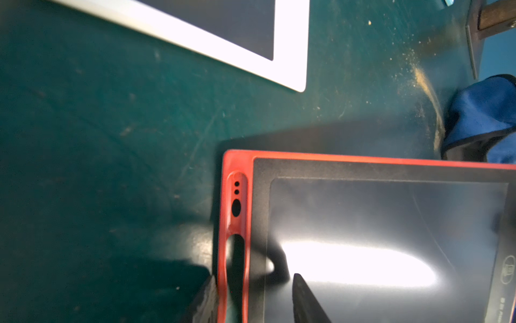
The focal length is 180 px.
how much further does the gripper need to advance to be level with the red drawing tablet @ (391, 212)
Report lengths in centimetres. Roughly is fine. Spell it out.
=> Three centimetres
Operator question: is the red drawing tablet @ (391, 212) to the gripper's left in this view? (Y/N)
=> N
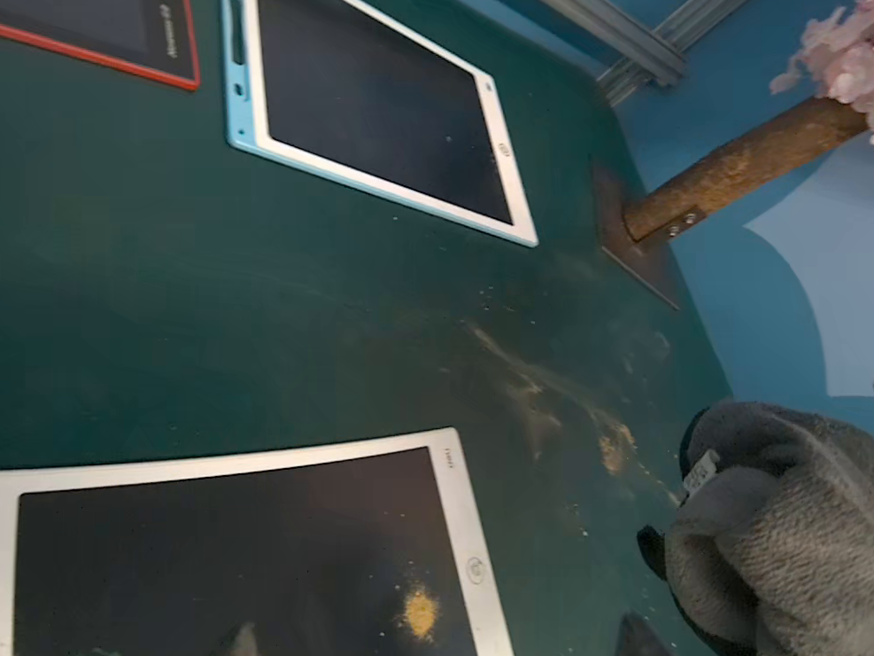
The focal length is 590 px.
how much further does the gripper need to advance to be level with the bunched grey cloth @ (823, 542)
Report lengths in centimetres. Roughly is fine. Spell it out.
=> Seven centimetres
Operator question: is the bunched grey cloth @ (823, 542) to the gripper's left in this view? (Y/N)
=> N
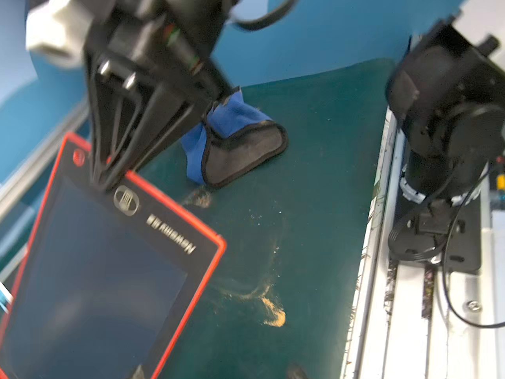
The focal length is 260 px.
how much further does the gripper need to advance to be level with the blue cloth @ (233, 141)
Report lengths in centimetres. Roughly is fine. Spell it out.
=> Thirty-eight centimetres
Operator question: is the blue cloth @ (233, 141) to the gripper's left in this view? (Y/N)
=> N
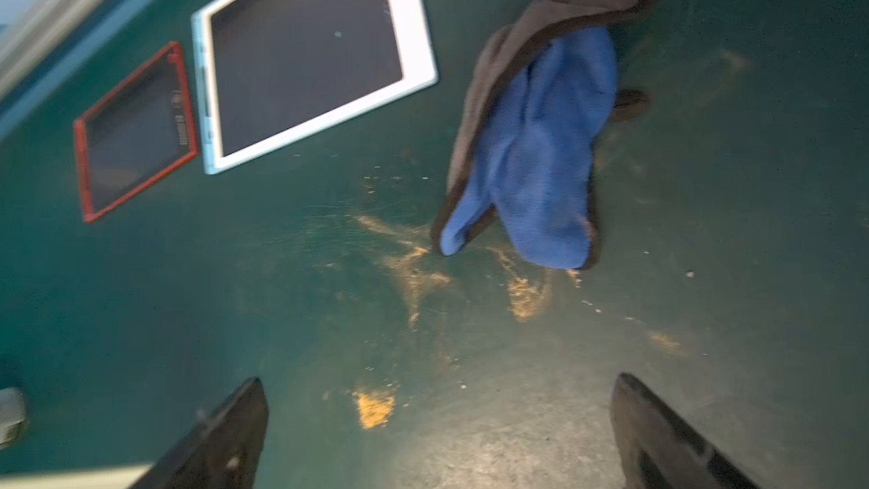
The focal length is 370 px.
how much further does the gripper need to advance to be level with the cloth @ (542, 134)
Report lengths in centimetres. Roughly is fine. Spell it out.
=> Sixteen centimetres
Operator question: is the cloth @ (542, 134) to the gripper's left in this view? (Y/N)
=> N
